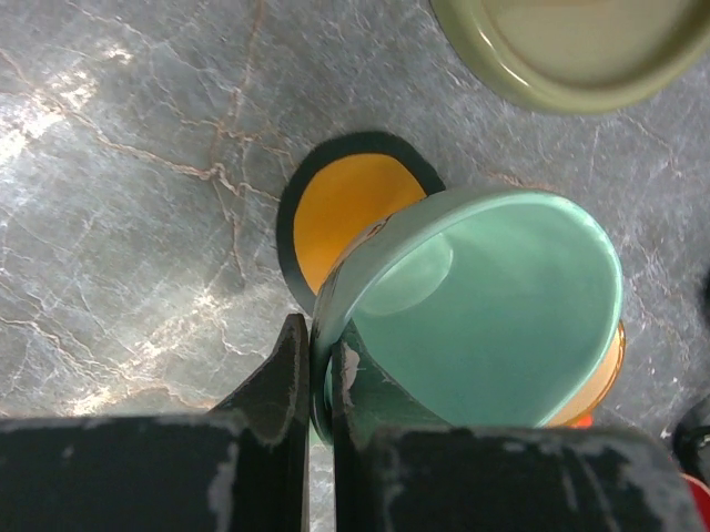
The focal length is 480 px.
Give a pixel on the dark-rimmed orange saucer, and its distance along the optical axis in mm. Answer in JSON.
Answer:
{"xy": [350, 205], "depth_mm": 202}

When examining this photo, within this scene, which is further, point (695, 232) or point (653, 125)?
point (695, 232)

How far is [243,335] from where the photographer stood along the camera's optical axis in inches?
8.08

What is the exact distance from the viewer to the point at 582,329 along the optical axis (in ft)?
0.496

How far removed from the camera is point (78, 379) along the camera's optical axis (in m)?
0.185

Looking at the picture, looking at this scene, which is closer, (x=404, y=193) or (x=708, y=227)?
(x=404, y=193)

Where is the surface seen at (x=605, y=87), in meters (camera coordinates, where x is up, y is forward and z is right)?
(0.079, 0.216, 0.110)

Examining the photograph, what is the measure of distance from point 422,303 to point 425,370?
0.086ft

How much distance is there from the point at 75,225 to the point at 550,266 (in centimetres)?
16.3

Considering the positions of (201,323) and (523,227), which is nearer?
(523,227)

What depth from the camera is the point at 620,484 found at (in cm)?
3.2

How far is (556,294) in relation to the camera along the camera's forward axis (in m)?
0.155

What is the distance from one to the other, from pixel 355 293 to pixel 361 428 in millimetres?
48

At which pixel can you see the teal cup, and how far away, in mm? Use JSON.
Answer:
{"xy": [495, 298], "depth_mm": 170}

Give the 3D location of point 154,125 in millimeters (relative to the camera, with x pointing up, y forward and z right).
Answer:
(50, 166, -71)

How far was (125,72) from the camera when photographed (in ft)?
0.518

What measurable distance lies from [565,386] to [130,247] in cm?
15.9

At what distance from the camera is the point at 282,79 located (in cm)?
17.7

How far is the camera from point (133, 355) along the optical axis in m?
0.190
